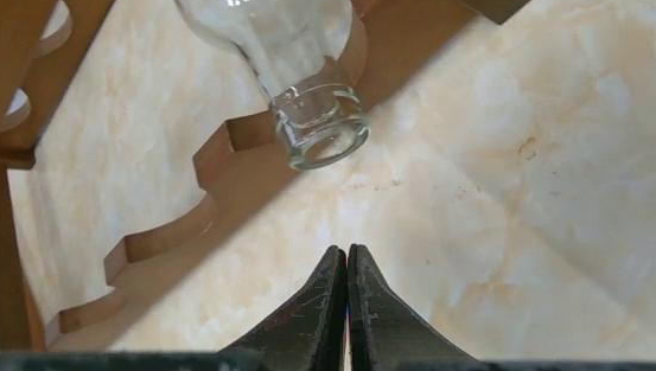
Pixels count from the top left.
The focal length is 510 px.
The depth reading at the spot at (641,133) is 5.3 inches.
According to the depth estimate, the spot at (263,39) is 6.9 inches from the camera.
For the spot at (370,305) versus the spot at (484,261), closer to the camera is the spot at (370,305).
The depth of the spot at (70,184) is 16.6 inches.
